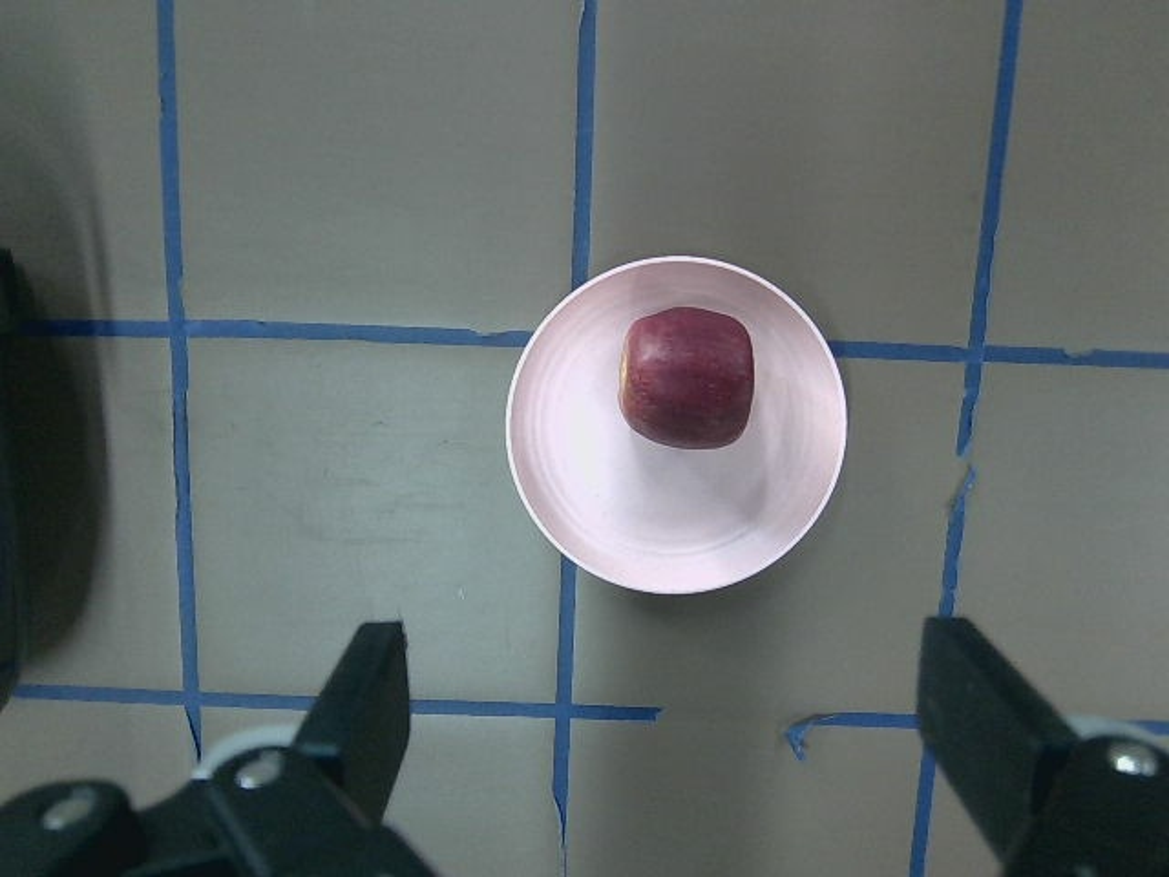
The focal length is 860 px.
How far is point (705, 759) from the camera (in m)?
0.556
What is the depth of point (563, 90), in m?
0.488
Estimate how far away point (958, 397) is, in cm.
51.8
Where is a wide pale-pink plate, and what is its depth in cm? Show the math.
Pixel: (601, 521)
Endpoints: (506, 424), (848, 424)
Size in pixels = 848 - 506 = 342 px
Actual size ≈ 19.7 cm
Distance from the camera = focal length × actual size / size in pixels = 860 × 19.7 / 342 = 49.5 cm
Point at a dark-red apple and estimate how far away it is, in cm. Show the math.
Pixel: (687, 379)
Endpoints: (685, 307), (685, 448)
Size in pixels = 448 - 307 = 141 px
Actual size ≈ 7.4 cm
Distance from the camera = focal length × actual size / size in pixels = 860 × 7.4 / 141 = 45.1 cm
